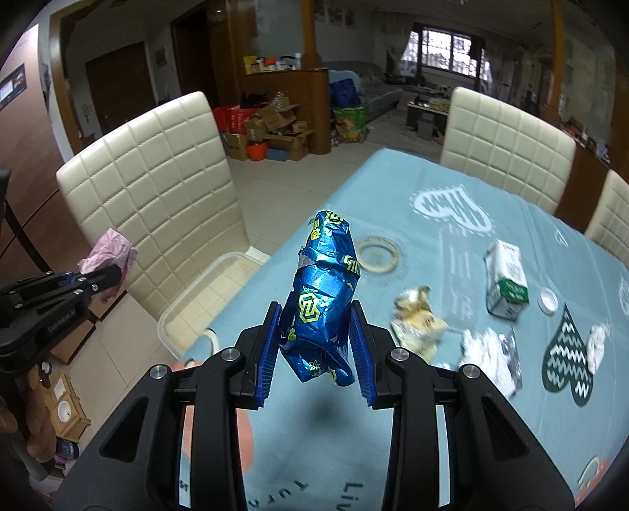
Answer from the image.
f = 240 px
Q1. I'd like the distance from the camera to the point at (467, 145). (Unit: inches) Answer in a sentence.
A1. From where the picture was taken, the point at (467, 145) is about 19.6 inches away.

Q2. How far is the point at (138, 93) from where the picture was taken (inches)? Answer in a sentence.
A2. The camera sees the point at (138, 93) at a depth of 93.7 inches.

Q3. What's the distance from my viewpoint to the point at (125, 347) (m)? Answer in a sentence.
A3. Measured from the camera, the point at (125, 347) is 0.938 meters away.

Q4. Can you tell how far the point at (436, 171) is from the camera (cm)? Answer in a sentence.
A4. The point at (436, 171) sits 47.1 centimeters from the camera.

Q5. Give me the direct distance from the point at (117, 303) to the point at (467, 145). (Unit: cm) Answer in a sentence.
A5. Between the point at (117, 303) and the point at (467, 145), the distance is 185.9 centimeters.

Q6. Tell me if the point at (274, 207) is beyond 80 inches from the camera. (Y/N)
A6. N

